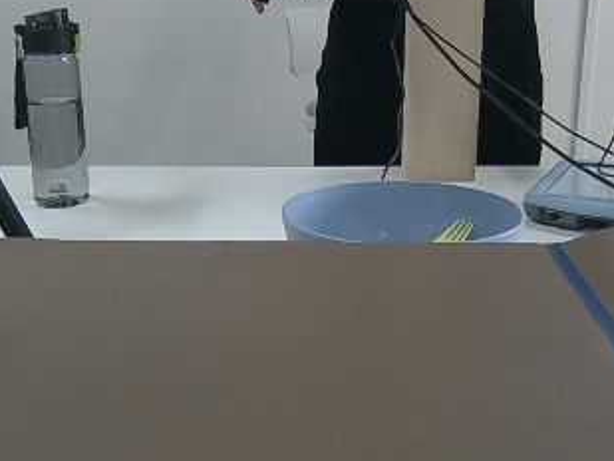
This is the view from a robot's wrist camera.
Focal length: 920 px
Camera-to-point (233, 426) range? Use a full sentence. Measured from the camera, point (233, 426) is 40.6 cm away.
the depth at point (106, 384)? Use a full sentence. Seen from the camera, point (106, 384) lies at a depth of 44.7 cm.
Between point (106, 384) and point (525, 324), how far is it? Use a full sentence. The estimated distance from point (106, 384) to point (525, 324) is 23.0 cm.
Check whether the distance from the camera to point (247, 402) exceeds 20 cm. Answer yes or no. Yes.
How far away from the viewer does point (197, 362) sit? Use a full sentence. Seen from the camera, point (197, 362) lies at a depth of 46.9 cm.
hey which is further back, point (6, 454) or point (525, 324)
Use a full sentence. When point (6, 454) and point (525, 324) are compared by camera distance, the farther is point (525, 324).
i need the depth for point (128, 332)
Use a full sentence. The camera is separated from point (128, 332) by 50.5 cm.
